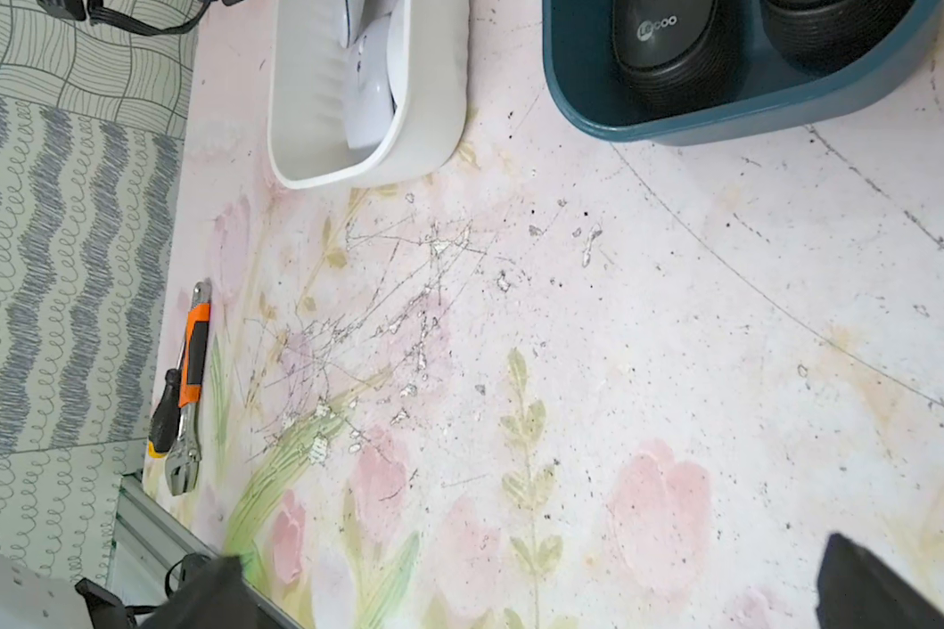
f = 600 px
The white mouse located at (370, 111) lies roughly 39.5 cm from the fingertips.
